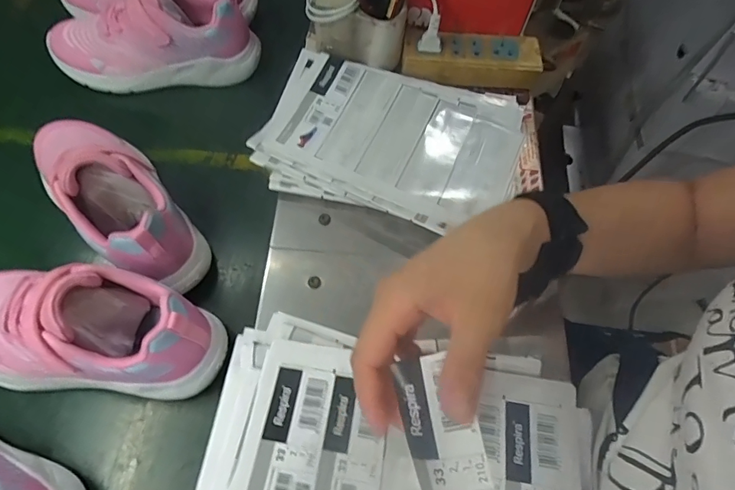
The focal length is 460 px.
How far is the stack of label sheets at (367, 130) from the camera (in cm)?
47.5
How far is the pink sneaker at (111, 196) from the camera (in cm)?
41.3
